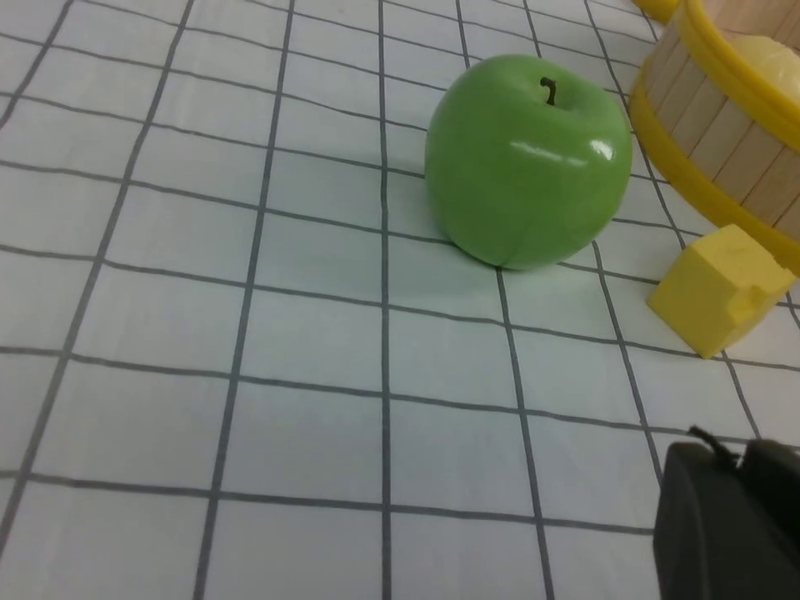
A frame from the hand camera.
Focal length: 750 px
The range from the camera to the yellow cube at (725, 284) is 11.3 in.
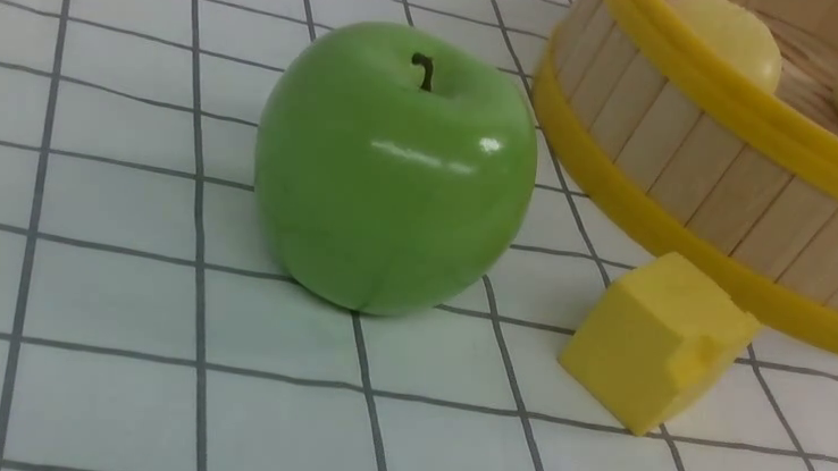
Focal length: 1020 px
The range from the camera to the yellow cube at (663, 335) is 11.3 in.
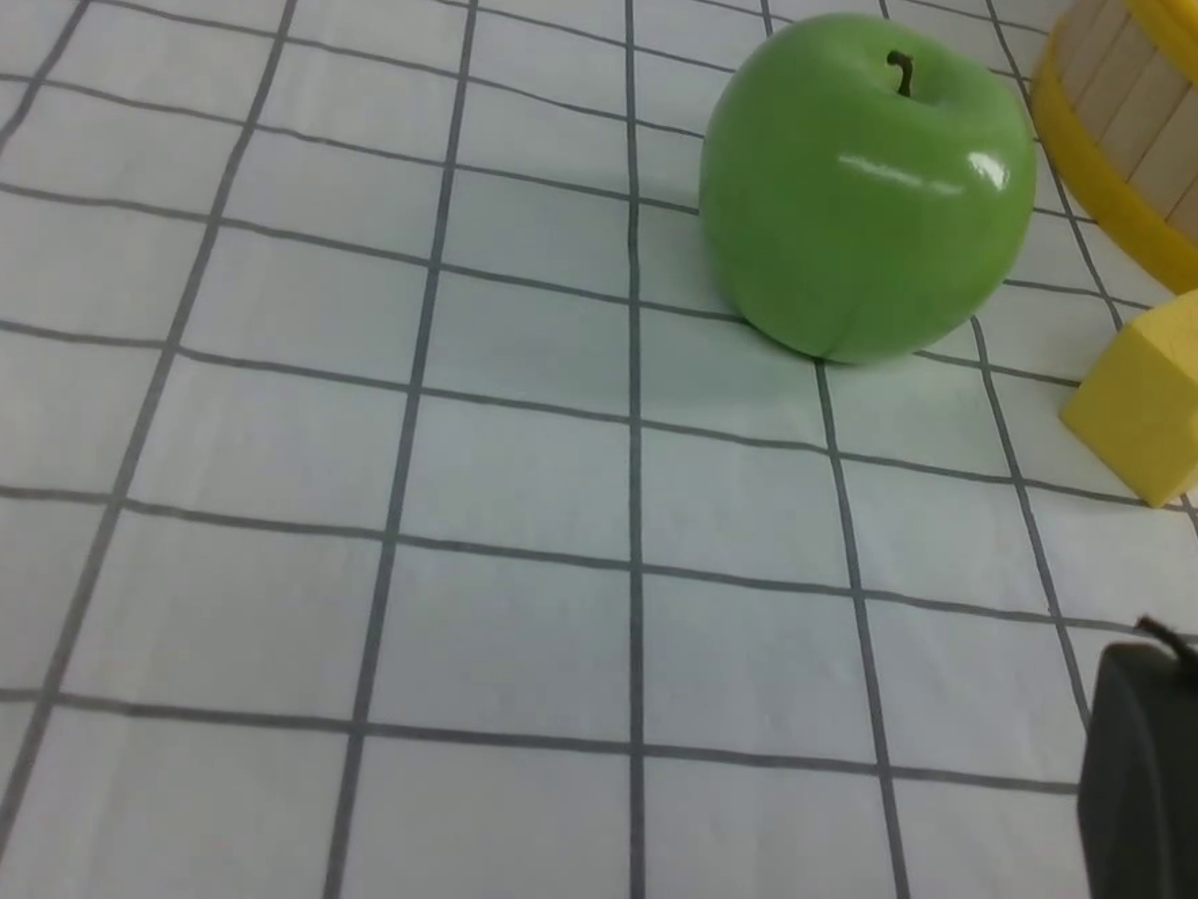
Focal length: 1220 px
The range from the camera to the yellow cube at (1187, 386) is 11.3 in.
